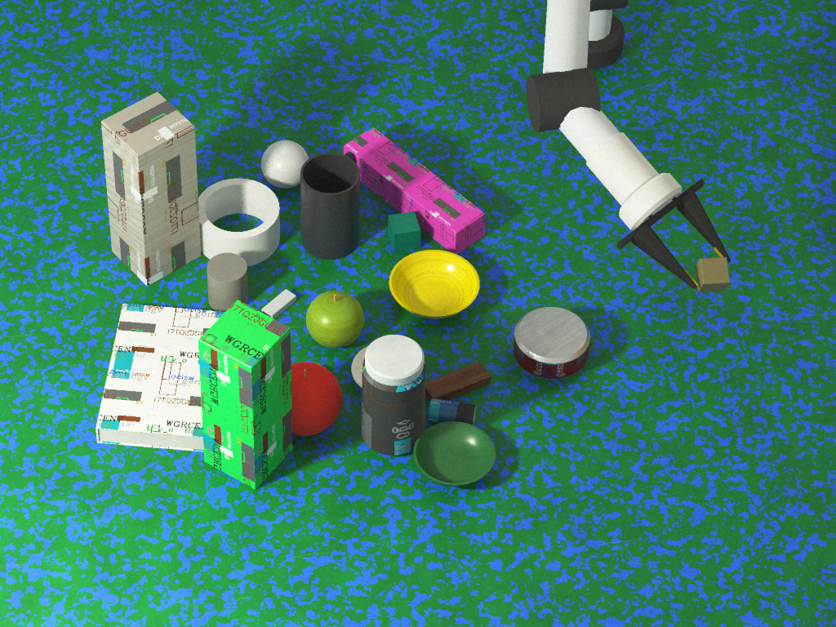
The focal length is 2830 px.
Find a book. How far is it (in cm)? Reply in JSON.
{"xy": [155, 379], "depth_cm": 312.0}
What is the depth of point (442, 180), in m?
3.372
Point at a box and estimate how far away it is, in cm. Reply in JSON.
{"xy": [246, 393], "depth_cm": 293.9}
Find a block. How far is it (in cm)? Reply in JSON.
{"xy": [712, 274], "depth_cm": 310.0}
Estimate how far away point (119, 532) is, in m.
3.009
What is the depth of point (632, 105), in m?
3.465
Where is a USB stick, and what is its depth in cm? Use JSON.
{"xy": [279, 304], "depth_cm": 322.0}
